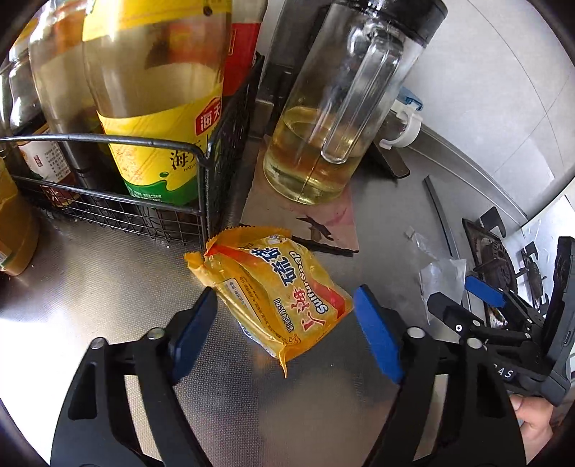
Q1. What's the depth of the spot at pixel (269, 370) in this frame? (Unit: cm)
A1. 12.2

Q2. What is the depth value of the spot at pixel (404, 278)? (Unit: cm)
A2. 19.3

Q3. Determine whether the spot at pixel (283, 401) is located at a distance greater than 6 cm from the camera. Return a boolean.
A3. true

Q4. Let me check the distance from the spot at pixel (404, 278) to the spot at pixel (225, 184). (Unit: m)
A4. 0.183

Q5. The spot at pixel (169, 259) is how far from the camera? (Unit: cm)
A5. 14.0

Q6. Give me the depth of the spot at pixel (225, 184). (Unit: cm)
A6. 14.6

